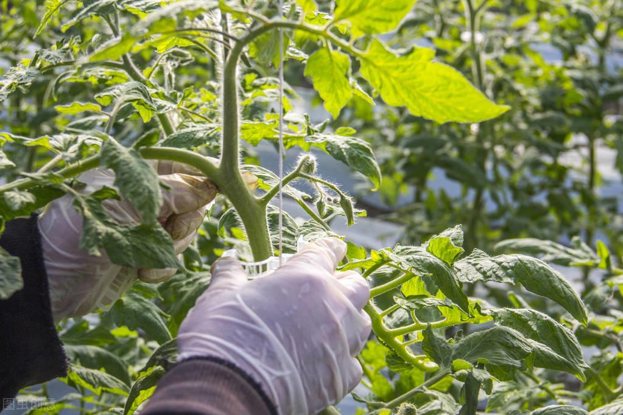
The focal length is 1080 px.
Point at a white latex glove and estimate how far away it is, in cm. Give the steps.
Pixel: (100, 272)
Edge pixels: (49, 283), (206, 177)
Span in the image = √((206 − 49)² + (283 − 177)²) = 189 px
Physical span ≈ 12.4 cm
Distance = focal length × physical span ÷ span in the image = 1080 × 12.4 ÷ 189 = 70.9 cm
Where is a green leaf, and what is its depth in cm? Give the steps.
Pixel: (426, 86)
Edge pixels: (360, 58), (497, 115)
Span in the image = √((497 − 360)² + (115 − 58)²) = 148 px
Physical span ≈ 7.7 cm
Distance = focal length × physical span ÷ span in the image = 1080 × 7.7 ÷ 148 = 56.2 cm
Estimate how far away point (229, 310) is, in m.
0.626
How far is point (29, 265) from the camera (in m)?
0.662
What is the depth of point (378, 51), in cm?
56.6
